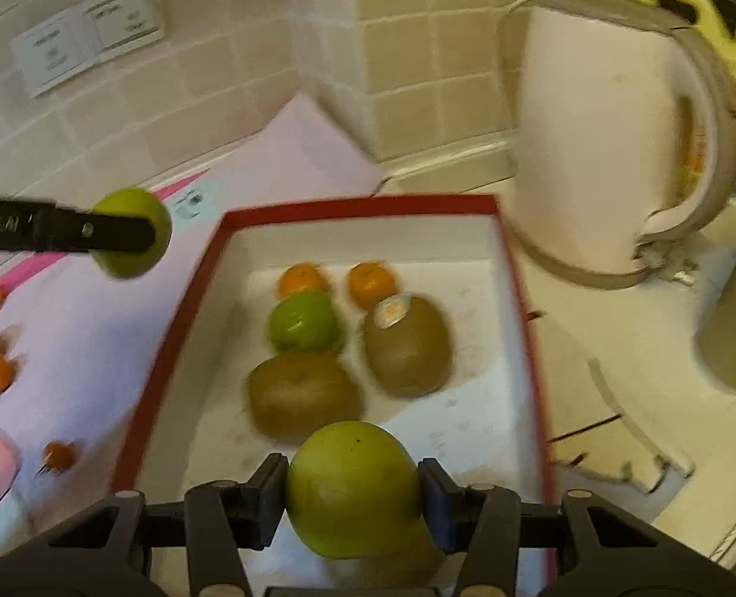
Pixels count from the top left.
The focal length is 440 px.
(1) Depth of the pink mat at (72, 329) from the viewer? Answer in centimetres. Leave out the unit.
Solution: 37.9
(2) Please tell me whether the surface at (12, 509) or the surface at (261, 182) is farther from the camera.
Solution: surface at (261, 182)
(3) Tell me the distance between the camera and the surface at (488, 293). Answer in centimetres. Leave out the unit.
Solution: 33.8
(4) How far from the camera would you say the surface at (200, 392) is? Answer in centimetres. Leave out the unit.
Solution: 29.4
